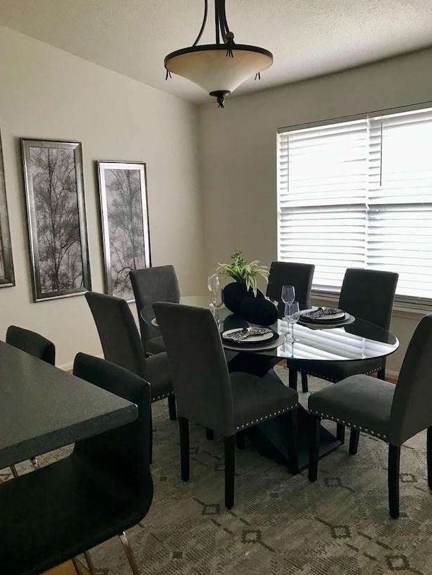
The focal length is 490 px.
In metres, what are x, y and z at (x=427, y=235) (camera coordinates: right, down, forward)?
(1.63, -0.40, 3.76)

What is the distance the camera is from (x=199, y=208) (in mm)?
5446

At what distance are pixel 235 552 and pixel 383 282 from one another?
1864mm

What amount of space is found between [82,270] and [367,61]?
296cm

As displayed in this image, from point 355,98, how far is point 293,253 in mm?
1490

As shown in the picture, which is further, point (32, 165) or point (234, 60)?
point (32, 165)

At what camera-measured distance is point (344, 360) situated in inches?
87.7

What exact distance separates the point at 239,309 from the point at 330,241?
5.68 feet

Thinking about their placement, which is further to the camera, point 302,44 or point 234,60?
point 302,44

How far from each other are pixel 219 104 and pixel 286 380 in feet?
7.55

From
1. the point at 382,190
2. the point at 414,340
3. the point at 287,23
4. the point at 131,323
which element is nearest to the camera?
the point at 414,340

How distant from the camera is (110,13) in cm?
340

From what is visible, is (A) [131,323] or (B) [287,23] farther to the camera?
(B) [287,23]

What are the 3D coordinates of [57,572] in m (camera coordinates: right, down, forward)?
(-0.65, 1.16, 1.99)

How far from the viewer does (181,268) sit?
17.4 feet

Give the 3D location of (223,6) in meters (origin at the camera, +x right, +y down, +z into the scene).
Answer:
(0.04, -1.44, 2.48)

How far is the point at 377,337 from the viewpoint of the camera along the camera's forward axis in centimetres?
260

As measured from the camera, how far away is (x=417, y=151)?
3.73 metres

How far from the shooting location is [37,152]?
4015 millimetres

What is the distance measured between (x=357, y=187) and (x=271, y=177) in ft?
3.09

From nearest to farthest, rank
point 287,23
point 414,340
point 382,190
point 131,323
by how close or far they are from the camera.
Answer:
point 414,340
point 131,323
point 287,23
point 382,190

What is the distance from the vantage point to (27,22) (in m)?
3.63

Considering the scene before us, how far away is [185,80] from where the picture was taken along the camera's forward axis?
14.9 feet
